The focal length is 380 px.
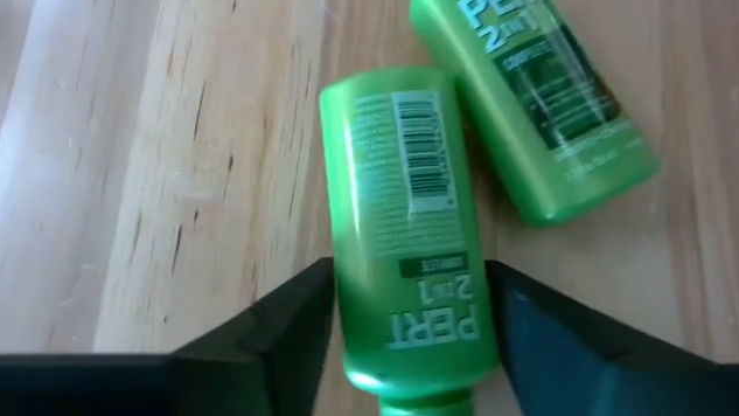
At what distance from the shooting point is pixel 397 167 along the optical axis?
88mm

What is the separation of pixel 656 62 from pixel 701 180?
0.139ft

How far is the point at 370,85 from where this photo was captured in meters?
0.092

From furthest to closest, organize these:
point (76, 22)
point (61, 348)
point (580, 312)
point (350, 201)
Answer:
point (76, 22)
point (61, 348)
point (350, 201)
point (580, 312)

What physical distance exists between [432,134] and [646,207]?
0.256 feet

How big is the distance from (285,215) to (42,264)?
0.076 meters

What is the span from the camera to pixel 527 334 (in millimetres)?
74

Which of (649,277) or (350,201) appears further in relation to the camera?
(649,277)

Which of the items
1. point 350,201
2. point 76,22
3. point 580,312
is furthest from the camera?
point 76,22

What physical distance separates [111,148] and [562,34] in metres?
0.140

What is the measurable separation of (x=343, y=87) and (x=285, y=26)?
0.180ft

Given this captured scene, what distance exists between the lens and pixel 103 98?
12.6 cm

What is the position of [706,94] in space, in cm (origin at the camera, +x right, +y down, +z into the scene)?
(11.2, -3.8, 12.3)

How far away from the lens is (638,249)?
113 mm

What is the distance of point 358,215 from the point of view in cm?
8.7

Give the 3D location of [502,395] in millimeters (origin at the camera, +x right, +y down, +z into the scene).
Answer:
(38, 53, 105)

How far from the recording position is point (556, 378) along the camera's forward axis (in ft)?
0.213

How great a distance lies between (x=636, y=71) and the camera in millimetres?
126

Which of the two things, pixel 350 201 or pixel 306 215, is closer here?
pixel 350 201

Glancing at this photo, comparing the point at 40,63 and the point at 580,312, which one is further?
the point at 40,63

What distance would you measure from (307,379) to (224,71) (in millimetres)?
103

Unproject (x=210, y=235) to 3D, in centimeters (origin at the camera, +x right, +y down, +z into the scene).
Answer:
(-4.9, 0.8, 11.7)

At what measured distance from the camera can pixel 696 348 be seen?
107mm
